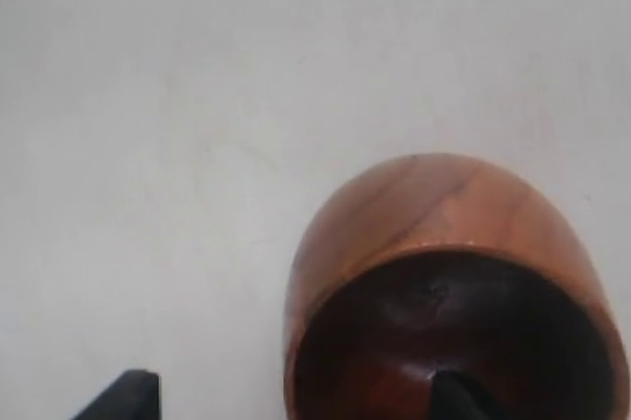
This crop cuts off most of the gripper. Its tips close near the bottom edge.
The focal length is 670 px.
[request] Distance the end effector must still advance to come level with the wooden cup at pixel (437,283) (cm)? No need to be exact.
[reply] 5 centimeters
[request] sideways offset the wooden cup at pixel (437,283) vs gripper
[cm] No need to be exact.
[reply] right by 4 centimeters
